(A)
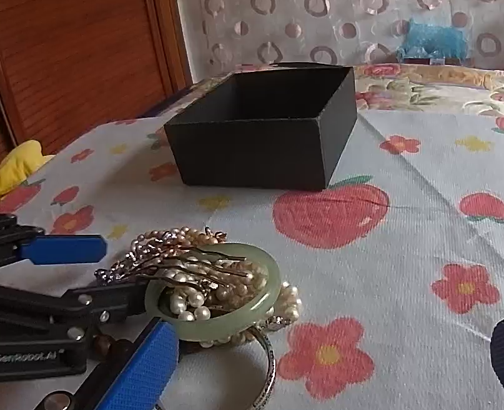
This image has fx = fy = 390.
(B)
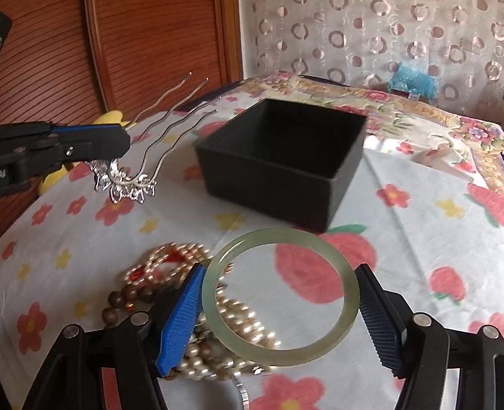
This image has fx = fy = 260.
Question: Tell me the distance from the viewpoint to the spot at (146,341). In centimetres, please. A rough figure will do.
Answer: 7

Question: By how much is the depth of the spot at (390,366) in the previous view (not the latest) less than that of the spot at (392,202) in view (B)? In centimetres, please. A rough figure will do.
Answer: 7

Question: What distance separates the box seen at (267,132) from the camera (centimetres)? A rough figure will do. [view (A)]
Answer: 26

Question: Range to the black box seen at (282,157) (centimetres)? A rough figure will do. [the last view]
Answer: 28

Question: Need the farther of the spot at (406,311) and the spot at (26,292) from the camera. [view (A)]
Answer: spot at (406,311)

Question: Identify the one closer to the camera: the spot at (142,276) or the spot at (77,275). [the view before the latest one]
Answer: spot at (142,276)

